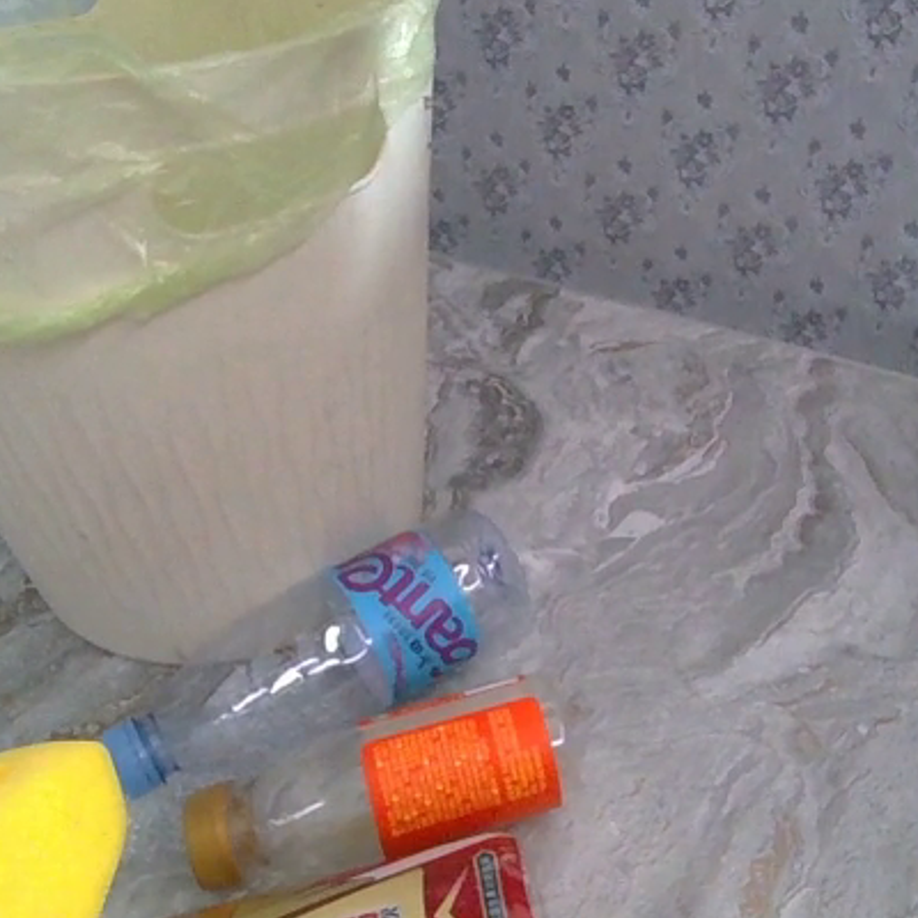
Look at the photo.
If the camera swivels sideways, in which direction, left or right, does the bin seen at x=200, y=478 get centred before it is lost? left
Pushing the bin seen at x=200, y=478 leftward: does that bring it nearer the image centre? no
